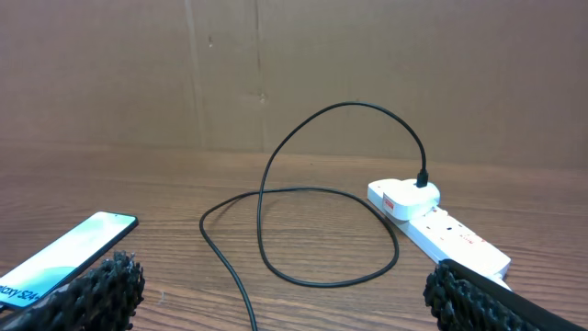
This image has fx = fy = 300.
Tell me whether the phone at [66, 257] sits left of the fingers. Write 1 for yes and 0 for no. 1
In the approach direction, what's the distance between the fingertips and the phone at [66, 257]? 0.204 meters
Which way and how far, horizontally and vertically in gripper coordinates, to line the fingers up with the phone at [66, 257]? 0.273 meters left, then 0.180 meters down
